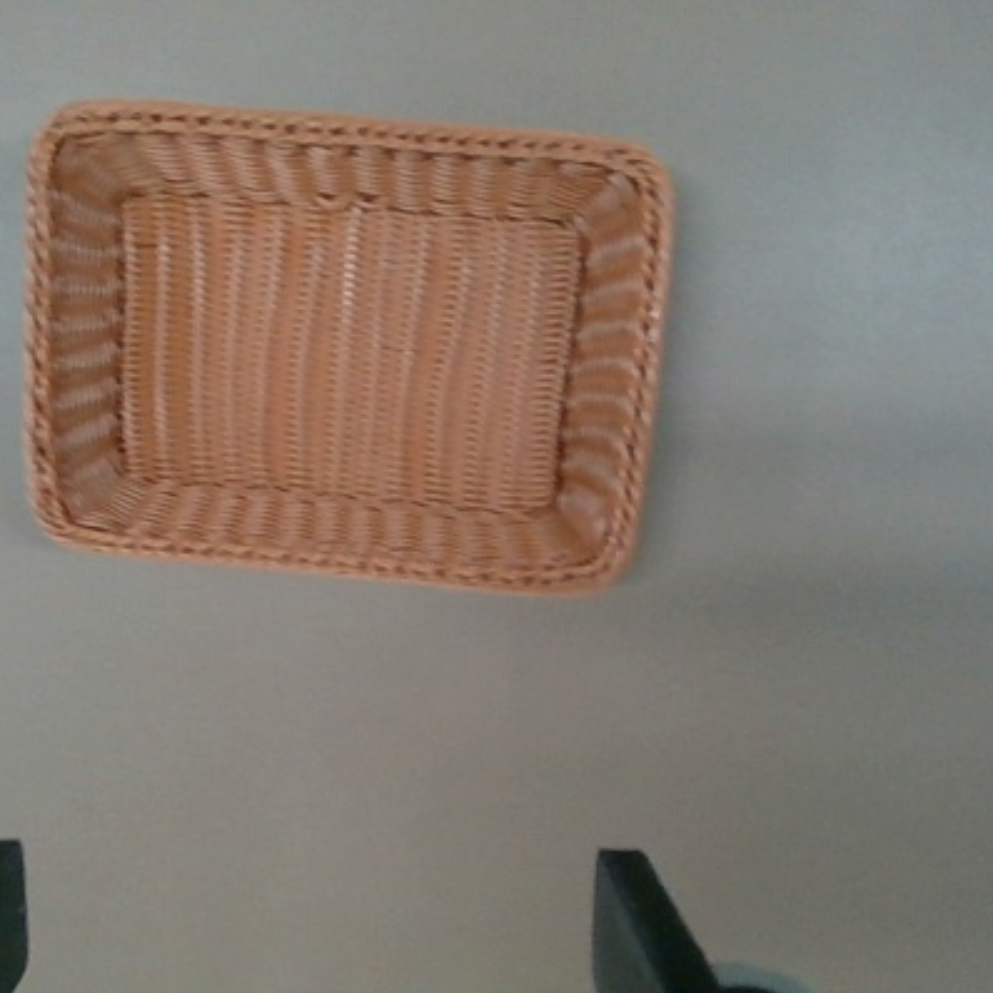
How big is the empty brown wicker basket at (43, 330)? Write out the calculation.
Actual size ≈ 34.3 cm
Edges: (29, 324), (654, 371)
Size in pixels = sqrt((654 - 29)^2 + (371 - 324)^2) = 627 px
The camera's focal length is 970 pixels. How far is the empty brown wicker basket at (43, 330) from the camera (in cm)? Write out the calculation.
Distance from the camera = focal length * actual size / size in pixels = 970 * 34.3 / 627 = 53.1 cm
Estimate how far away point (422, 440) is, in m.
0.591
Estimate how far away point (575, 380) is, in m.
0.577
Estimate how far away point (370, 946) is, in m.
0.666
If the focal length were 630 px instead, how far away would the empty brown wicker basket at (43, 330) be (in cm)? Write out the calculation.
Distance from the camera = focal length * actual size / size in pixels = 630 * 34.3 / 627 = 34.5 cm
